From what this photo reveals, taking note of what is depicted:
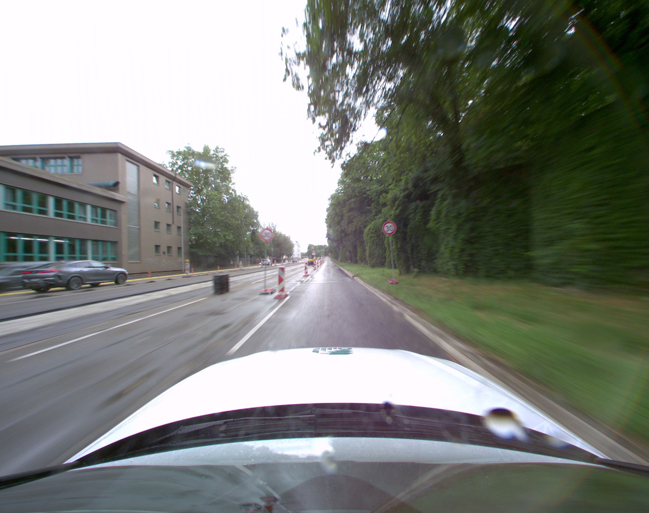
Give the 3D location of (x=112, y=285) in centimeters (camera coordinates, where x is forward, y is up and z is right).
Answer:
(1587, -197, -1416)

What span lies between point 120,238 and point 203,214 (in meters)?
24.3

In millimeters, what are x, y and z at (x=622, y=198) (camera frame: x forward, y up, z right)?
(5060, 1160, 6111)

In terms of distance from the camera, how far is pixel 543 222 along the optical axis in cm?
679

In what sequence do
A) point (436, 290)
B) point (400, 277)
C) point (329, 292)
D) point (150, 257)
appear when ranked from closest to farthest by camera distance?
point (436, 290) < point (329, 292) < point (400, 277) < point (150, 257)

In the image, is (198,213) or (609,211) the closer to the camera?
(609,211)

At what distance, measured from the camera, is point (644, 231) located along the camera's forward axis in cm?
480

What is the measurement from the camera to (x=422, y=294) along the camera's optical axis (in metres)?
8.00

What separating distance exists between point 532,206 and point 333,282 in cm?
1082

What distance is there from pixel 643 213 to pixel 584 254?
1.21 meters

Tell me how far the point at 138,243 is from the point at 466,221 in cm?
4068

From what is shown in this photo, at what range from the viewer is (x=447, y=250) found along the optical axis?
10.1 meters

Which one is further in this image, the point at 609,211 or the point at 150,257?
the point at 150,257

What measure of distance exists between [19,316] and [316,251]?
39.6m

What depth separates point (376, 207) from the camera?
3021 cm

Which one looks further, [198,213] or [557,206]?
[198,213]

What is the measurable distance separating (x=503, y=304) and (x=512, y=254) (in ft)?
13.9

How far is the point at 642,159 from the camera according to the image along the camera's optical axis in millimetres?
4581

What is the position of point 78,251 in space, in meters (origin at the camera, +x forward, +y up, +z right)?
(25.91, 0.37, -26.76)

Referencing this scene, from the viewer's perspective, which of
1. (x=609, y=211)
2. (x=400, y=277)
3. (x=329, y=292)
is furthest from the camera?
(x=400, y=277)

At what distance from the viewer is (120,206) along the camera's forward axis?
31.3 m

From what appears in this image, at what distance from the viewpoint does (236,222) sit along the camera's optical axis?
55121 mm

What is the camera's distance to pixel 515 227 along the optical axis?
8.64 meters
